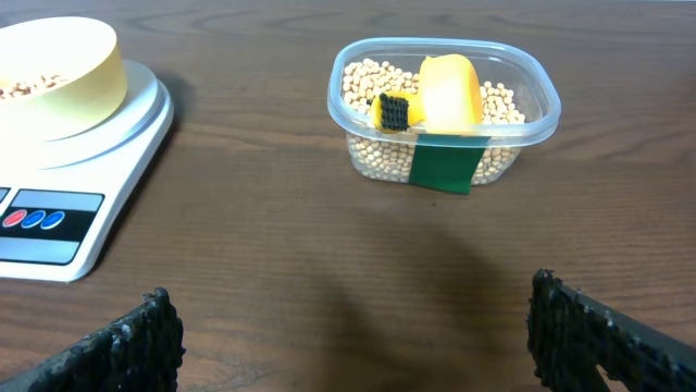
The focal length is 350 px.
How far must you still advance to be level with the white scale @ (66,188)? Tell me briefly.
Looks like 162 mm.

Please find the distance between the pale-yellow bowl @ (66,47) and the gripper's fingertips. Tell me briefly.
roughly 357 mm

Tell me the sideways offset of the white scale relative to the end effector. Tell me briefly.
205 mm to the left, approximately.

